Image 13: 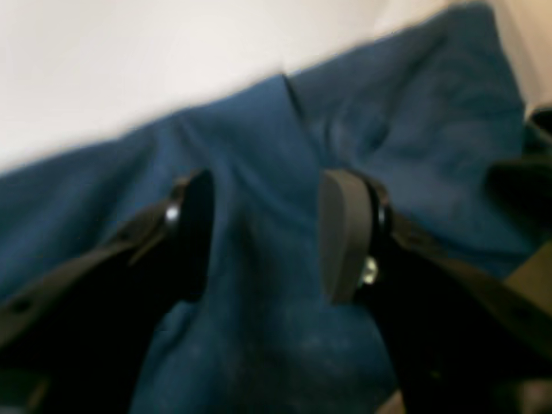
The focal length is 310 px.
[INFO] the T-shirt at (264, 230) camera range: 0.160 meters.
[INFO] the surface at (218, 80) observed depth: 0.170 meters.
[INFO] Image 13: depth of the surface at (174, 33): 0.169 meters.
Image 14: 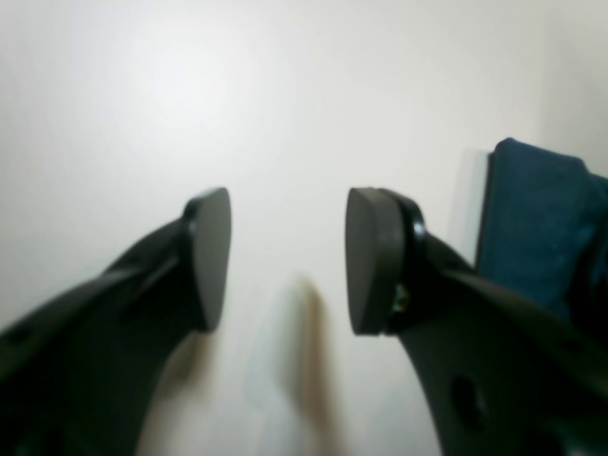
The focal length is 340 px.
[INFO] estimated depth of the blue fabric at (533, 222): 0.176 meters.
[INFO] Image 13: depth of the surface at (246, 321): 0.144 meters.
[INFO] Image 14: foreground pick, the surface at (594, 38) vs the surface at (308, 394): The surface at (308, 394).
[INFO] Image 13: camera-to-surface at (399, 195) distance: 0.190 meters.
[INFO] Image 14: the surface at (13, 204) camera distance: 0.121 meters.
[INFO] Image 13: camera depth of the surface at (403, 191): 0.192 meters.
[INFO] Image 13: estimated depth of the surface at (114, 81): 0.152 meters.
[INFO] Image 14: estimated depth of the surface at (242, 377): 0.139 meters.
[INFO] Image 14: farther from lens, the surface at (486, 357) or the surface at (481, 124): The surface at (481, 124).
